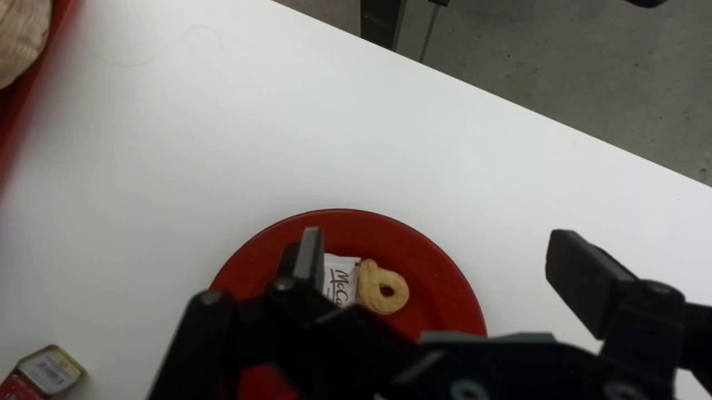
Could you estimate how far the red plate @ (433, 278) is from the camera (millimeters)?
367 mm
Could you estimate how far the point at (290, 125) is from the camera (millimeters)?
392 mm
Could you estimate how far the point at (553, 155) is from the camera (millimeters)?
383 mm
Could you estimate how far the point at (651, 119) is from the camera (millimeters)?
1404 mm
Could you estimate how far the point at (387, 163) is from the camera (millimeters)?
389 mm
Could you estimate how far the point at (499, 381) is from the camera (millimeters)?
84 mm
